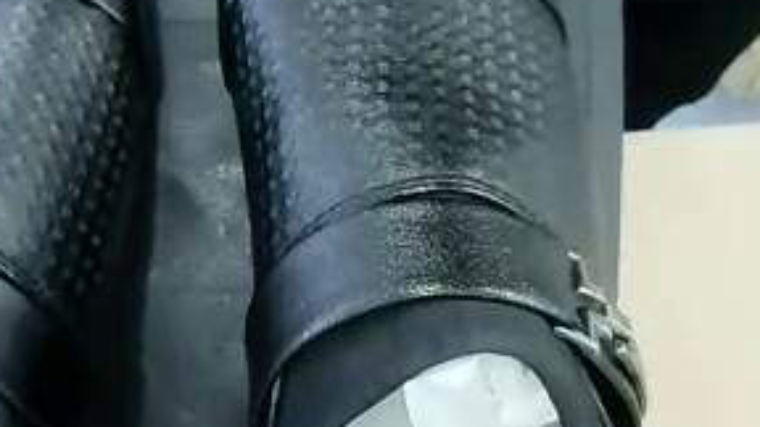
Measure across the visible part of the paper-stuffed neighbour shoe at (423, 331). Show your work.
Real size ≈ 6.8 cm
Edge pixels: (249, 346), (615, 316)
Size in the image = sqrt((615 - 249)^2 + (346 - 316)^2) = 367 px
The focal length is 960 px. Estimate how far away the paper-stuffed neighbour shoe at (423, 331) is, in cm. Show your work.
Depth = focal length * real size / size in the image = 960 * 6.8 / 367 = 17.8 cm
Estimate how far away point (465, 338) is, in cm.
15.2
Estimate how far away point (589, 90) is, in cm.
24.1
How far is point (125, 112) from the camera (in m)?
0.225
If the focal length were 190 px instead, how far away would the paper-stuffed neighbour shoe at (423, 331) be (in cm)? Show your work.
Depth = focal length * real size / size in the image = 190 * 6.8 / 367 = 3.5 cm
